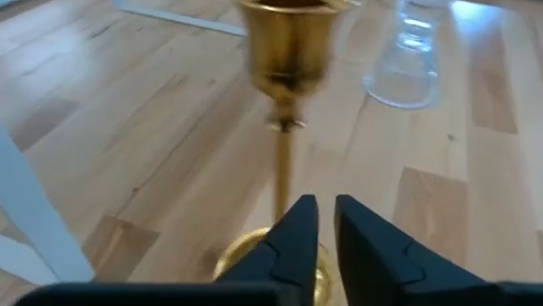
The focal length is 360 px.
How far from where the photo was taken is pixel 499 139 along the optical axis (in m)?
0.29

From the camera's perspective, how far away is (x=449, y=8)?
504 millimetres

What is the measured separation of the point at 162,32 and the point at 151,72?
0.08m

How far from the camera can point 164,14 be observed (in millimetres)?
442

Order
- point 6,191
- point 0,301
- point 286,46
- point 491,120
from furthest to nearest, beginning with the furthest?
point 491,120
point 0,301
point 6,191
point 286,46

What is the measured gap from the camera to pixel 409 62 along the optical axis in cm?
38.4

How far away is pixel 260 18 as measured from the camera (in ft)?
0.28

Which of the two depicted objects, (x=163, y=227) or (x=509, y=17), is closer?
(x=163, y=227)

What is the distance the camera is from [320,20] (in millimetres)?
84

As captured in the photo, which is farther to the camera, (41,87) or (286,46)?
(41,87)

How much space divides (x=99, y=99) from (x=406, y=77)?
292 mm

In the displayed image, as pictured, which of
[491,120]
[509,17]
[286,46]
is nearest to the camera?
[286,46]

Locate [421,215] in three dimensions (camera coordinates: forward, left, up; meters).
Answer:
(0.235, -0.101, -0.042)

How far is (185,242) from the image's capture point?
21.8cm

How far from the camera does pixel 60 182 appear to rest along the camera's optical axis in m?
0.25

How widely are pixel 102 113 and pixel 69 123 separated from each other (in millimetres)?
25

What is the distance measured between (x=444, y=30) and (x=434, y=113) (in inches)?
7.59

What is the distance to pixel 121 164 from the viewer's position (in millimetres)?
263

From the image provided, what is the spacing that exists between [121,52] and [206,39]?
0.293ft

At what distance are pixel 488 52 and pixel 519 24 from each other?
4.77 inches

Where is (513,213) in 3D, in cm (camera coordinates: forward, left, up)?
(23.7, -16.8, -4.2)

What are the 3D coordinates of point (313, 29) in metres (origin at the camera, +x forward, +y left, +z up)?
(0.085, -0.010, 0.029)

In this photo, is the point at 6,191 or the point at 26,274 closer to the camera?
the point at 6,191
